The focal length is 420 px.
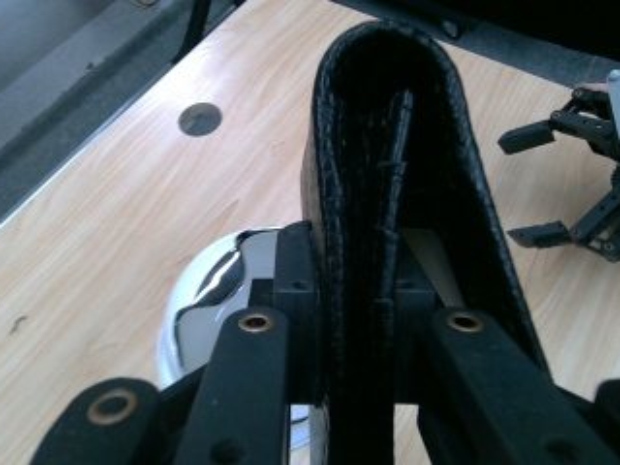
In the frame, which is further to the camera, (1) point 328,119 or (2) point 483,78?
(2) point 483,78

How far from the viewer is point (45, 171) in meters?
1.173

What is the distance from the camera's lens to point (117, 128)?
1.517 feet

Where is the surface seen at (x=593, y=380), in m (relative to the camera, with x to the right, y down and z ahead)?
(0.218, 0.114, 0.330)

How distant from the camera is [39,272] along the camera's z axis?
15.18 inches

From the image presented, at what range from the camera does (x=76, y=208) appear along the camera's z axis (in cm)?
41.6

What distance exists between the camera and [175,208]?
0.413m

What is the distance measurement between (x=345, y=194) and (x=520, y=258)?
34.5 cm

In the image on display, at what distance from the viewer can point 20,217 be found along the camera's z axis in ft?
1.354

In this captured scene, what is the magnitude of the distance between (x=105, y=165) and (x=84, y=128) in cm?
95.7

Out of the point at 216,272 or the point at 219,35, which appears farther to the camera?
the point at 219,35

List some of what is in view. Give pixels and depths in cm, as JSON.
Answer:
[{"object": "wallet", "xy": [396, 165], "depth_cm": 8.5}]

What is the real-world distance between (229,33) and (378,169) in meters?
0.515

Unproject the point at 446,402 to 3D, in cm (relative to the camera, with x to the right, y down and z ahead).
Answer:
(2.2, 2.7, 6.8)

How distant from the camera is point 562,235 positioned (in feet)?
1.033

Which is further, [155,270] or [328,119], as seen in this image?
[155,270]

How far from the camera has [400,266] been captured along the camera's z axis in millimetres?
88

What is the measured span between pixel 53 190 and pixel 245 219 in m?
0.209
